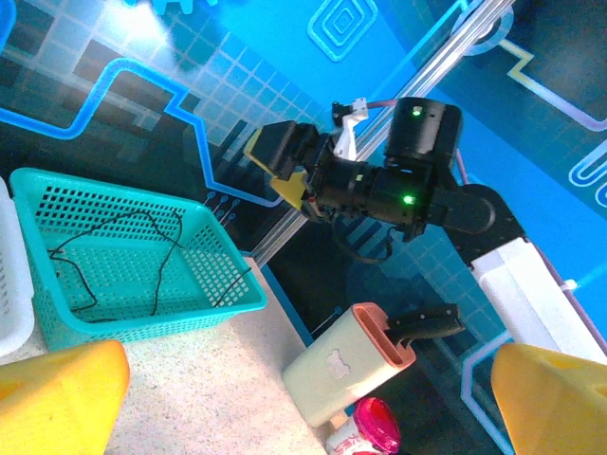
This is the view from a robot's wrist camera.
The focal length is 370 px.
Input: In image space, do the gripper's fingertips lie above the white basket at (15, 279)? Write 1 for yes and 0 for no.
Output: 0
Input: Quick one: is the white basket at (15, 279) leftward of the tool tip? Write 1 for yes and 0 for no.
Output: 1
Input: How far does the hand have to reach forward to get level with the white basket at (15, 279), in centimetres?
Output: 23 cm
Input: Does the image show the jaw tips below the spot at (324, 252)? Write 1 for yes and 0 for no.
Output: 1
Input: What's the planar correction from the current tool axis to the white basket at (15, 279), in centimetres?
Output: left 29 cm; down 14 cm
